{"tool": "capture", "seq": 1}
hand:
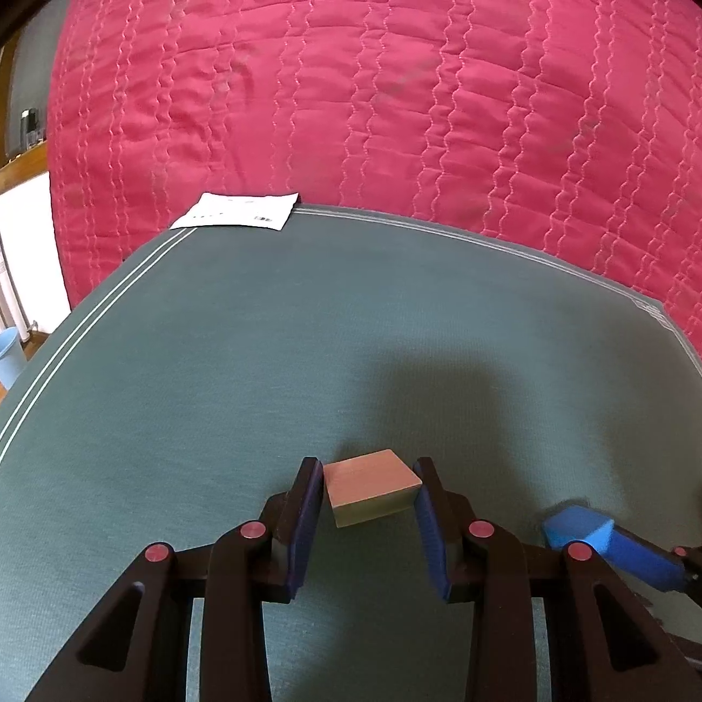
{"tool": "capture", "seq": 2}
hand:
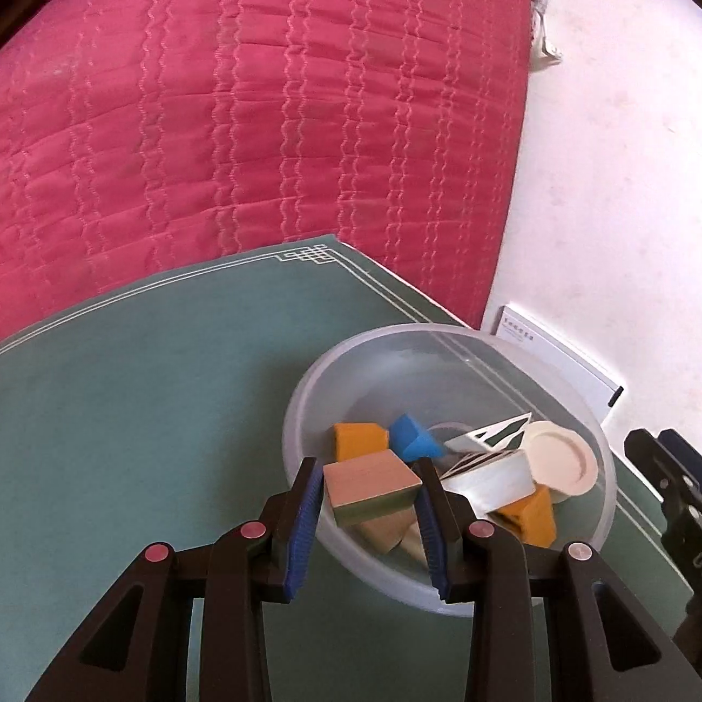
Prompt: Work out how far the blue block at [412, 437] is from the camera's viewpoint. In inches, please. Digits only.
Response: 8.0

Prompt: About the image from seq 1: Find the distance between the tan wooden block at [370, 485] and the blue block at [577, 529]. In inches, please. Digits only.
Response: 4.1

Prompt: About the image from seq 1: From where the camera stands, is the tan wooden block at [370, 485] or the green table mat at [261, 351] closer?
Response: tan wooden block

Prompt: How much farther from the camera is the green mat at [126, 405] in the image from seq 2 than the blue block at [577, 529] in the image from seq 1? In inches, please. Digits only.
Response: 3.7

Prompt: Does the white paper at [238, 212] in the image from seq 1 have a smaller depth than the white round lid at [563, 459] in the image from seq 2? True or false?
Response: False.

